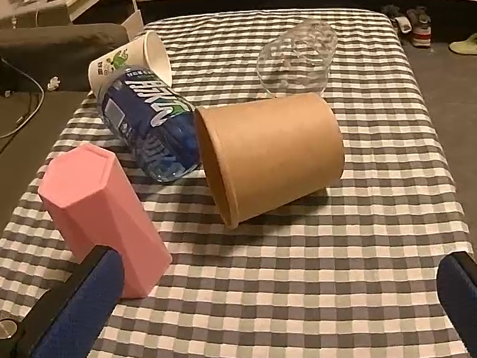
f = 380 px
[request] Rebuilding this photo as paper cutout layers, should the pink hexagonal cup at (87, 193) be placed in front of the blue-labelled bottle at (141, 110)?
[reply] yes
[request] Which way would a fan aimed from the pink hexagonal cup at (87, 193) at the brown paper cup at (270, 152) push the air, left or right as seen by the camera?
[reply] right
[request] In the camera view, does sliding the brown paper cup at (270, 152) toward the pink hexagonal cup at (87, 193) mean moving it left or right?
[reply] left
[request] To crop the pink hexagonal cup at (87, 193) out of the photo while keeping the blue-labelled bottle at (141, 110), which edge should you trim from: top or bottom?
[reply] bottom
